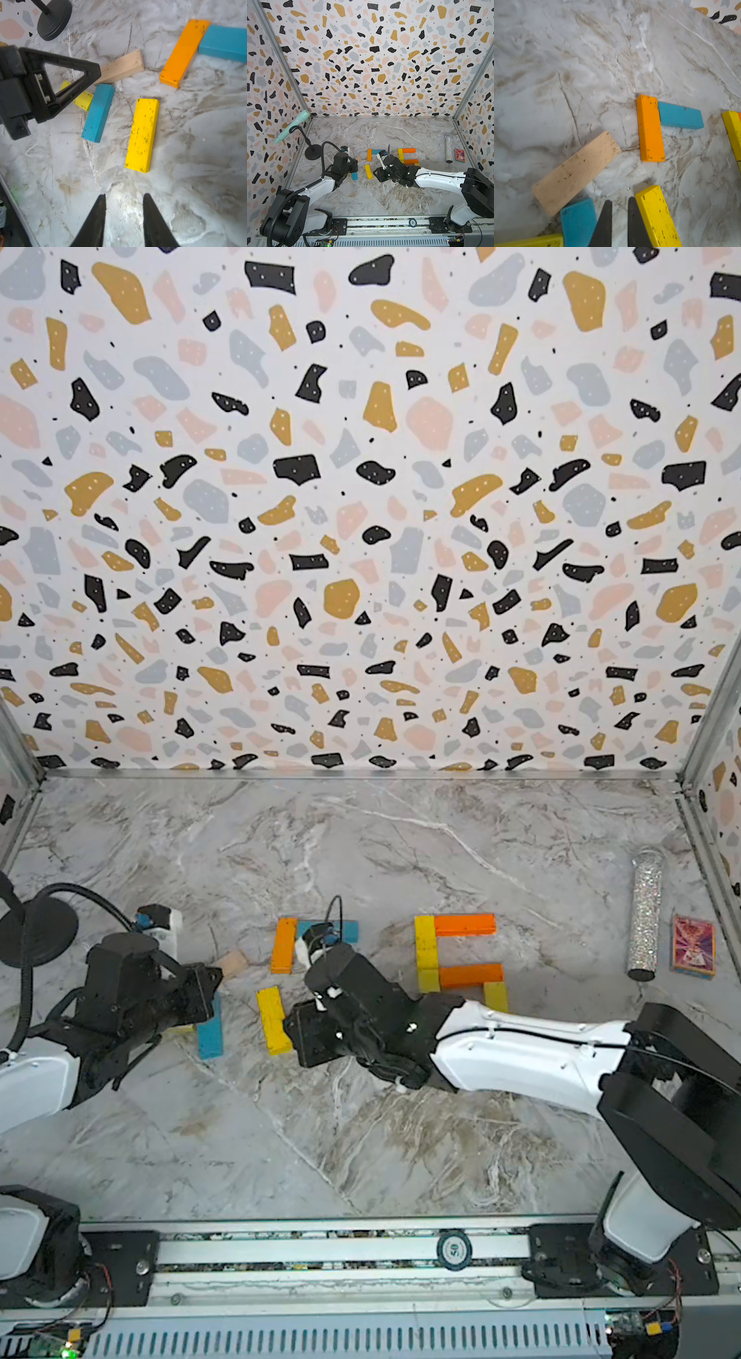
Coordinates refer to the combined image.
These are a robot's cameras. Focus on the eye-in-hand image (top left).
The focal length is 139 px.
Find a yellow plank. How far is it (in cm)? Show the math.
Position in the image: (141, 135)
Endpoints: (130, 132), (154, 136)
Apparent size = sqrt((154 - 130)**2 + (136 - 132)**2) = 24 px
True size ~ 3.2 cm
Distance from the camera = focal length * true size / apparent size = 139 * 3.2 / 24 = 18.5 cm
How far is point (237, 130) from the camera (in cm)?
15.0
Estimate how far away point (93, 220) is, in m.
0.070
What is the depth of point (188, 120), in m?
0.174
